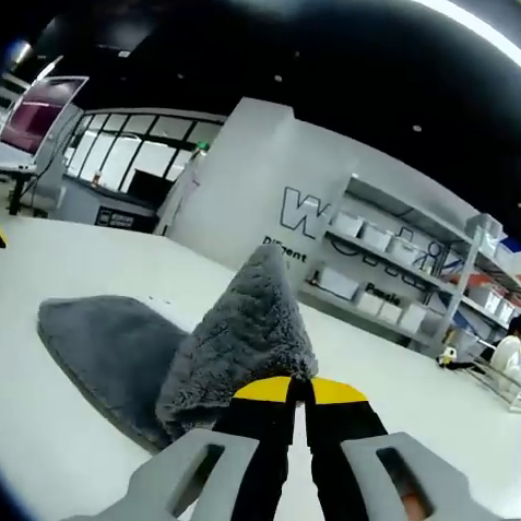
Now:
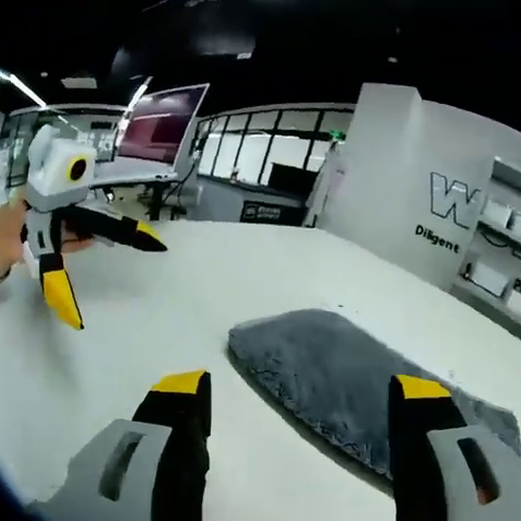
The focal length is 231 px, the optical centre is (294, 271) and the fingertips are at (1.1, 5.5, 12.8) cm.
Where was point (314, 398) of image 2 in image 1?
[93, 363]
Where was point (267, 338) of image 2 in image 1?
[69, 312]
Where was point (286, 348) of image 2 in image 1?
[82, 322]
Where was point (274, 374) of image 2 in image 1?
[65, 340]
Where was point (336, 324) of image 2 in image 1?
[138, 309]
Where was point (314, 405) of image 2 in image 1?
[91, 370]
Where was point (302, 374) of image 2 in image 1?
[88, 343]
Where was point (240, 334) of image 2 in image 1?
[47, 307]
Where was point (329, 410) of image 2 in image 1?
[104, 375]
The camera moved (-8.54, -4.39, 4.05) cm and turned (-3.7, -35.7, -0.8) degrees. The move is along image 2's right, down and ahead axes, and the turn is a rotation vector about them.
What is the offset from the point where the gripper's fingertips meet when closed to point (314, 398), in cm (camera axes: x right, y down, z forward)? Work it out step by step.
In image 1: (93, 363)
Lens distortion: too large to triangulate
Depth ≈ 18.6 cm
Right of the camera ≈ 1.8 cm
Down from the camera ≈ 11.5 cm
Offset = (right, down, depth) - fingertips = (1.8, 11.5, 18.6) - (1.1, 5.5, 12.8) = (0.7, 6.0, 5.8) cm
Between the fingers? no
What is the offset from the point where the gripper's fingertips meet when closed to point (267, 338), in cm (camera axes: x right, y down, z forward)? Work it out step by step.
In image 1: (69, 312)
Lens distortion: too large to triangulate
Depth ≈ 24.7 cm
Right of the camera ≈ -3.0 cm
Down from the camera ≈ 7.4 cm
Offset = (right, down, depth) - fingertips = (-3.0, 7.4, 24.7) - (1.1, 5.5, 12.8) = (-4.1, 1.9, 11.9) cm
Between the fingers? no
